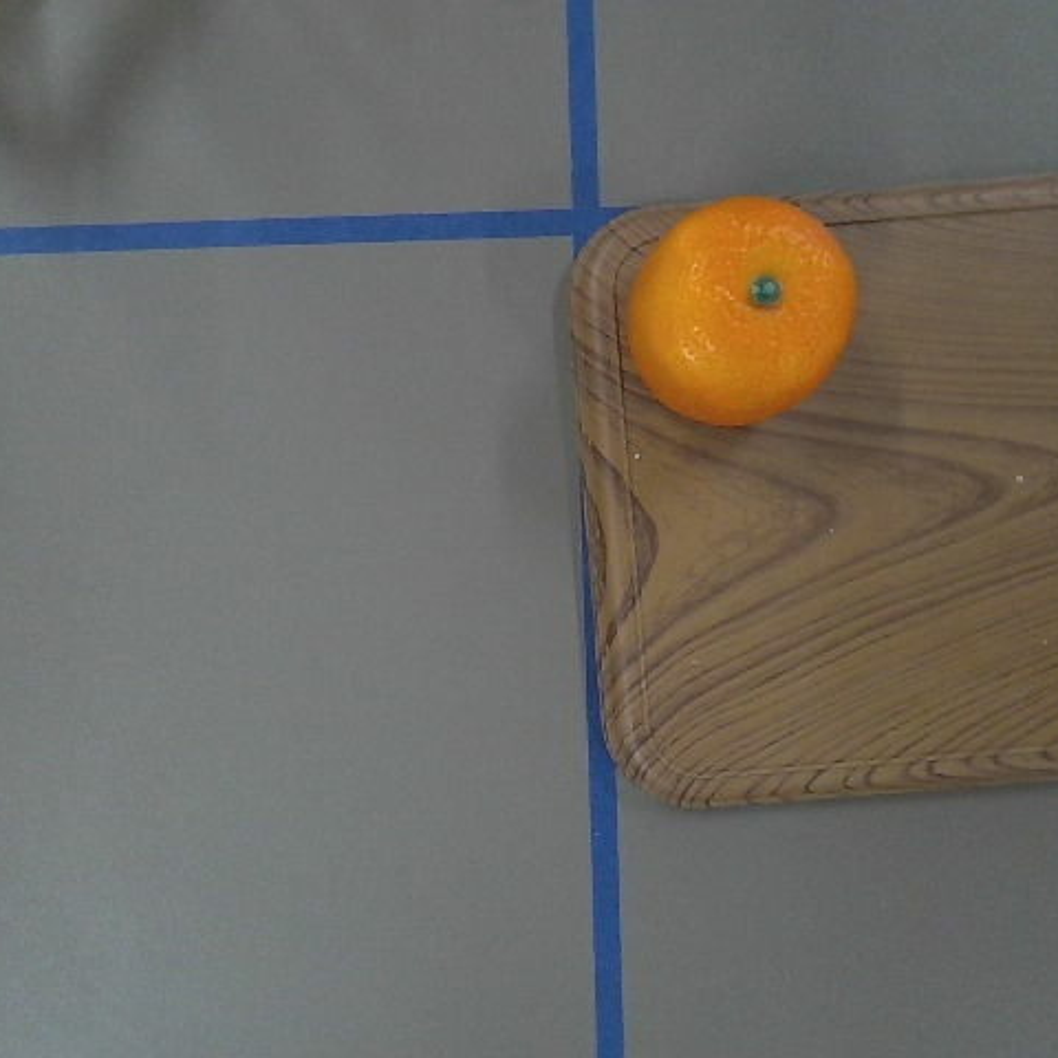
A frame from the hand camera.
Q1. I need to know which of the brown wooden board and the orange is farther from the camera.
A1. The brown wooden board

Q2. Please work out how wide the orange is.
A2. 7.4cm

